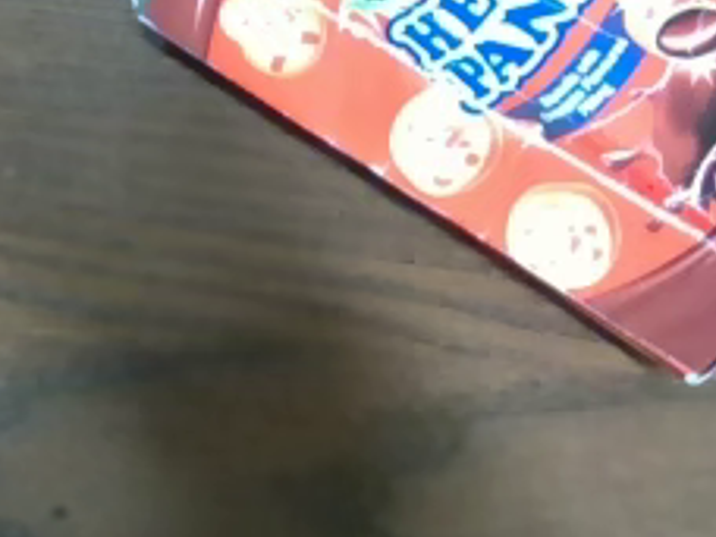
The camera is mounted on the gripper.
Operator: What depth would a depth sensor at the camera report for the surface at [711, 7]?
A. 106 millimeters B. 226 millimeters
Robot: B
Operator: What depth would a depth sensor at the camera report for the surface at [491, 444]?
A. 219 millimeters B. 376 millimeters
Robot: A
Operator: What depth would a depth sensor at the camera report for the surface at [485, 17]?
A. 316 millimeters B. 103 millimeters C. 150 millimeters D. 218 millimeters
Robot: D
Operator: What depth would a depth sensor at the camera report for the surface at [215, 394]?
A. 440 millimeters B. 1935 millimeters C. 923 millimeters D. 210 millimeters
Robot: D
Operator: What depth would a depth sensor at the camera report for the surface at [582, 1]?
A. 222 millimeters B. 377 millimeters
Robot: A
